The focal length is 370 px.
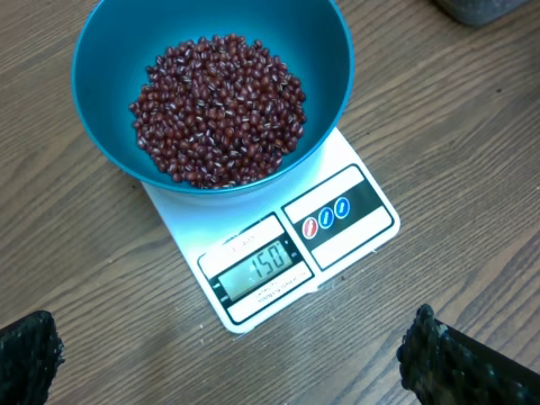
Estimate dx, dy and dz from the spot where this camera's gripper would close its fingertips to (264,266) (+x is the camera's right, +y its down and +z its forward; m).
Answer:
(0.005, 0.012, 0.171)

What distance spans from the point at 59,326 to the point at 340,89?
0.261 meters

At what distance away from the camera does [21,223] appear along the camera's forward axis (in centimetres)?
28.2

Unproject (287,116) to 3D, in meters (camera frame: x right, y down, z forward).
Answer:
(0.012, -0.061, 0.262)

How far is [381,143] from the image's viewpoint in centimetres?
31.5

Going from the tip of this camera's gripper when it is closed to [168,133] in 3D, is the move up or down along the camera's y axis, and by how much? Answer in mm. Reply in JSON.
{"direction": "up", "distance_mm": 83}

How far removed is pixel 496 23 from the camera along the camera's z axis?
352 mm

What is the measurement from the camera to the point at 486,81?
33.5 centimetres

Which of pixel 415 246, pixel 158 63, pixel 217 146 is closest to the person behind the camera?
pixel 217 146

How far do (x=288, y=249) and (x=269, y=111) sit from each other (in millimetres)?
99

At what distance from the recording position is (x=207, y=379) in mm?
258

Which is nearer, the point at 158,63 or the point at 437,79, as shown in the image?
the point at 158,63

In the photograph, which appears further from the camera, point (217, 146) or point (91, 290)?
point (91, 290)

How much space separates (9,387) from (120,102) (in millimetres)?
217

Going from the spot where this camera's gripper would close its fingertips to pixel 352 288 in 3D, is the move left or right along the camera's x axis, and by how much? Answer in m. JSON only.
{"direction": "right", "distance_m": 0.071}

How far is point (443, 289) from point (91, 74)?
290 millimetres

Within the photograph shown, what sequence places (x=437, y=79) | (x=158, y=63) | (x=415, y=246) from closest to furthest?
(x=158, y=63)
(x=415, y=246)
(x=437, y=79)

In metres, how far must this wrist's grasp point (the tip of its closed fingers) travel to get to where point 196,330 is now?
0.188

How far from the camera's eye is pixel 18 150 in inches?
11.81

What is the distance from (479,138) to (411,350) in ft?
0.897

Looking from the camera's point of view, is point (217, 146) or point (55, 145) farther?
point (55, 145)

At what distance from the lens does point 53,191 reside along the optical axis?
0.954 ft

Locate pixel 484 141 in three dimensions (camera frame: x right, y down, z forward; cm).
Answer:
(17.7, -5.1, 31.9)

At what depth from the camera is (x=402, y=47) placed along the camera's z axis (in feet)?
1.122

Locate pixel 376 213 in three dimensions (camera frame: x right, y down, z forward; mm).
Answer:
(78, 8, 281)

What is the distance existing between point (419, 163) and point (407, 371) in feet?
0.780

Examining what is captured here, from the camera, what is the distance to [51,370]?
3.49 inches
